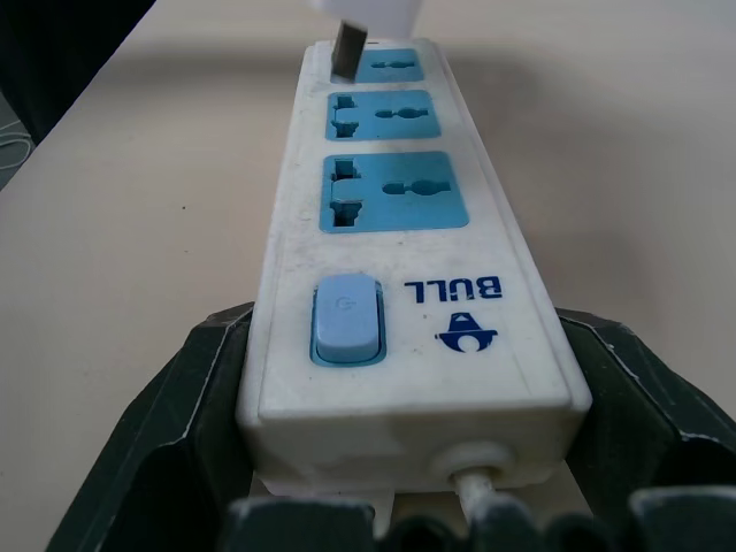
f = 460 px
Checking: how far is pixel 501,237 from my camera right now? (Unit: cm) 9.3 centimetres
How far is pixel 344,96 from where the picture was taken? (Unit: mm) 143 millimetres
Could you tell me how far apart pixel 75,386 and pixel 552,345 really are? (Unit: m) 0.114 metres
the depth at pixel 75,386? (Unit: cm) 11.5 centimetres
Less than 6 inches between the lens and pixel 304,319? Yes
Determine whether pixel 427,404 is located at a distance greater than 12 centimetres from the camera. No
